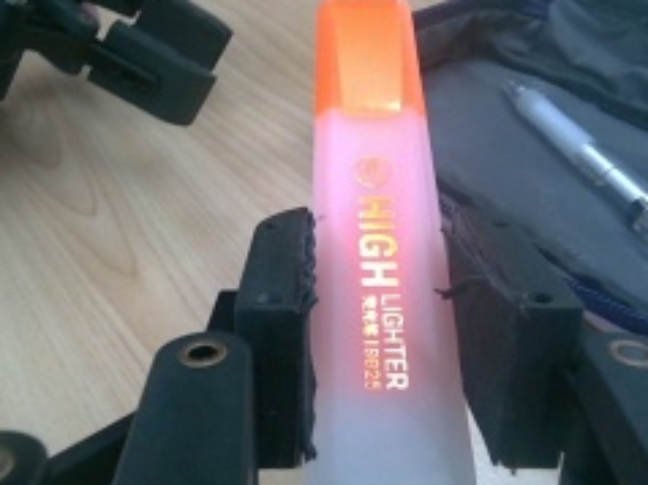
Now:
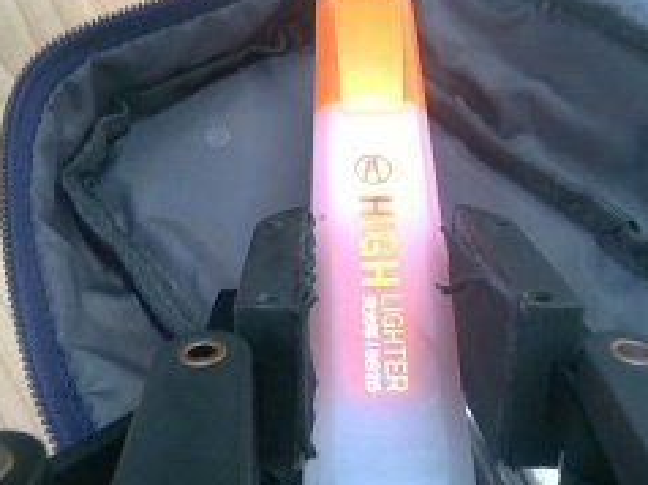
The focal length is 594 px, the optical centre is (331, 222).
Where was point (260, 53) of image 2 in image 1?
[445, 60]
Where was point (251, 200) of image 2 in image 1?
[471, 138]
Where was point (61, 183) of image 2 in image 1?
hidden
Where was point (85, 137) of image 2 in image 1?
hidden
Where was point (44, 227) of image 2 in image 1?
hidden
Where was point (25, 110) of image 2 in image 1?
hidden
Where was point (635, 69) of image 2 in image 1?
out of view
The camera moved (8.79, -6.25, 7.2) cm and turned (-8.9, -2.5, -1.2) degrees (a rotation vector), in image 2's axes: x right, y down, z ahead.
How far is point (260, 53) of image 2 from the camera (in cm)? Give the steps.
In image 1: (445, 60)
Lens distortion: small
With the camera's turn undone = (445, 60) rotated by (8.9, 2.5, 1.2) degrees = (484, -44)
Shift in x = 484 − 260 = 224 px
Pixels from centre = 484 − 331 = 153 px
Depth = (focal length × move right − pixels from centre × move ahead) / shift = (594 × 8.79 − 153 × 7.2) / 224 = (5221.26 − 1101.6) / 224 = 4119.66 / 224 = 18.4 cm
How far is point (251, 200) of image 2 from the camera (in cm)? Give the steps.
In image 1: (471, 138)
Lens distortion: small
With the camera's turn undone = (471, 138) rotated by (8.9, 2.5, 1.2) degrees = (507, 43)
Shift in x = 507 − 251 = 256 px
Pixels from centre = 507 − 331 = 176 px
Depth = (focal length × move right − pixels from centre × move ahead) / shift = (594 × 8.79 − 176 × 7.2) / 256 = (5221.26 − 1267.2) / 256 = 3954.06 / 256 = 15.4 cm
